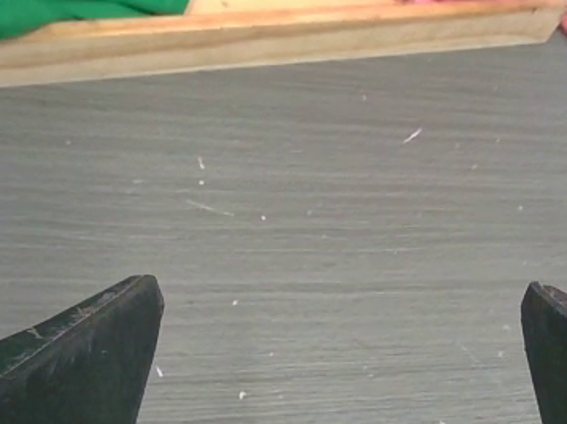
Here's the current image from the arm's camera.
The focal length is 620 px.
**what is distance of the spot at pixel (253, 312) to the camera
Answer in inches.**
18 inches.

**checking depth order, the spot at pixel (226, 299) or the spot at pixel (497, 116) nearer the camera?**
The spot at pixel (226, 299).

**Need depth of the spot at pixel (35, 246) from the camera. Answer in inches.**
18 inches.

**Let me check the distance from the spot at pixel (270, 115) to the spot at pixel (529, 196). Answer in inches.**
9 inches.

